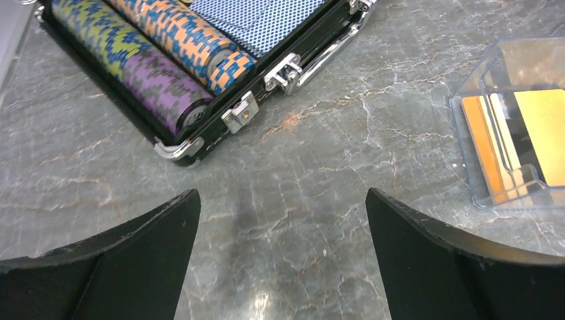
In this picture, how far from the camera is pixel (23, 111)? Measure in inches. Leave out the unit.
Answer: 10.2
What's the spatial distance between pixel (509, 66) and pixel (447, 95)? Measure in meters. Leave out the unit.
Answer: 0.051
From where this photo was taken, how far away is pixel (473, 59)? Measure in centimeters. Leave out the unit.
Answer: 24.3
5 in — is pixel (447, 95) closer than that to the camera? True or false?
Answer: False
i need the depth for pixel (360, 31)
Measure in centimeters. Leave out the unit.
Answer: 26.2
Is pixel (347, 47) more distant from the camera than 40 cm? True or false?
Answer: False
